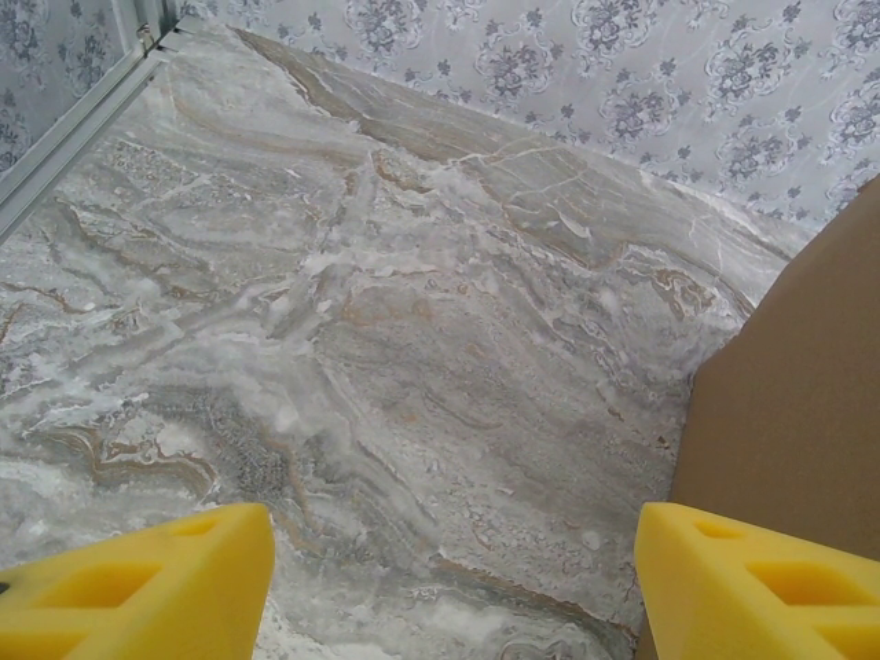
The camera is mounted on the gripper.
The lateral offset of the cardboard at (780, 440) from the gripper fingertips is 14 cm to the right.
The estimated depth of the cardboard at (780, 440) from the camera is 23 cm.
